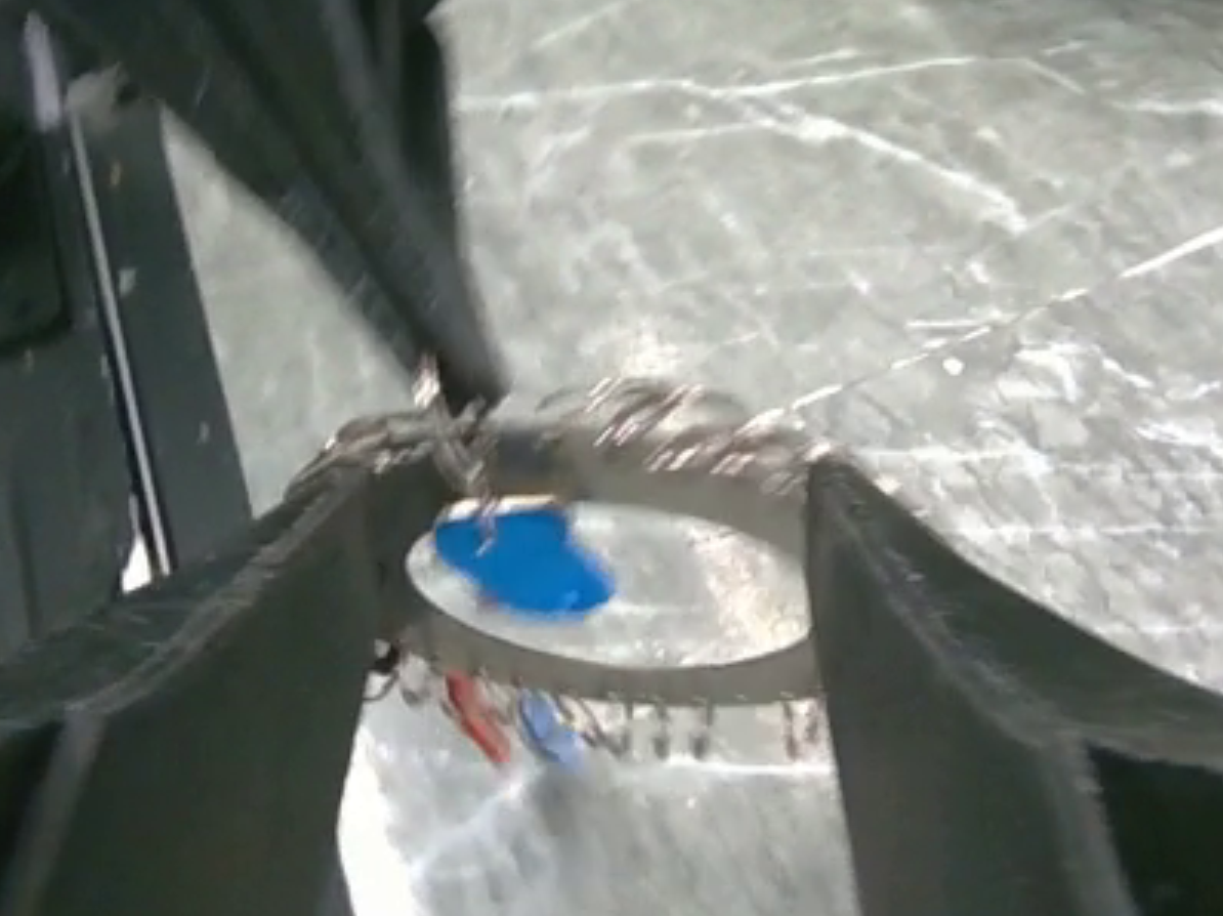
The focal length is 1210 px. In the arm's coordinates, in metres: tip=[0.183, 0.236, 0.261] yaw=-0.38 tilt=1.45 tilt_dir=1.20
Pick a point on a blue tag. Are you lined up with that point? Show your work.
Blue tag: pixel (523, 557)
Spot straight below the gripper: (694, 854)
Gap right in the picture ≈ -0.019 m
Gap up in the picture ≈ 0.015 m
Picture right, in the arm's axes = (cos(yaw), sin(yaw)) = (cos(-0.38), sin(-0.38)) = (0.929, -0.371)
Picture up, in the arm's axes = (-sin(yaw), cos(yaw)) = (0.371, 0.929)
Move = gap right × picture right + gap up × picture up = -0.019 × (0.929, -0.371) + 0.015 × (0.371, 0.929) = (-0.012, 0.021) m
Target = tip + move = (0.183, 0.236) + (-0.012, 0.021) = (0.171, 0.257) m
Length of the move = √((-0.012)² + 0.021²) = 0.024 m
Lined up (within 0.02 m)? 0.024 ≥ 0.02, so no
